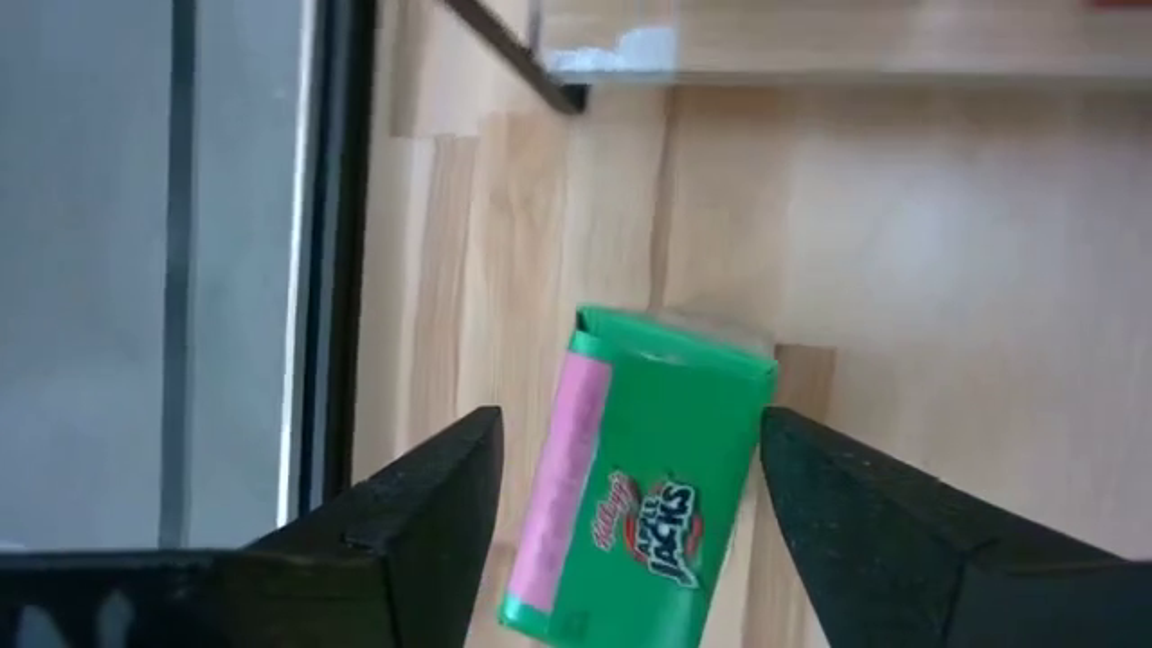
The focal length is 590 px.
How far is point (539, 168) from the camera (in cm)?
24.6
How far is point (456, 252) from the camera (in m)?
0.258
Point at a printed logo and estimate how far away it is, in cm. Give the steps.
Pixel: (661, 531)
Edge pixels: (599, 506), (699, 540)
Apparent size = sqrt((699 - 599)**2 + (540 - 506)**2) = 106 px
True size ~ 2.0 cm
Distance from the camera = focal length * true size / apparent size = 590 * 2.0 / 106 = 11.1 cm
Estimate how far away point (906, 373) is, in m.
0.209
